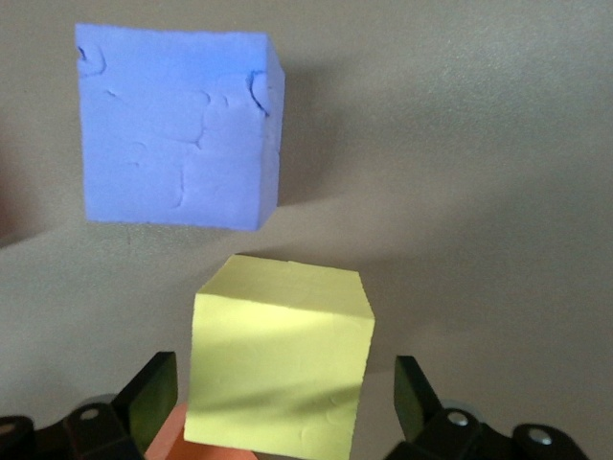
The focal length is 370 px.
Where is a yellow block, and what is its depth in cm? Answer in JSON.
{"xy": [283, 368], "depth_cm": 13.3}
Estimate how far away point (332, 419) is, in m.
0.136
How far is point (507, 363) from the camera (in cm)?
19.6
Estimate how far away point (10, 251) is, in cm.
18.9
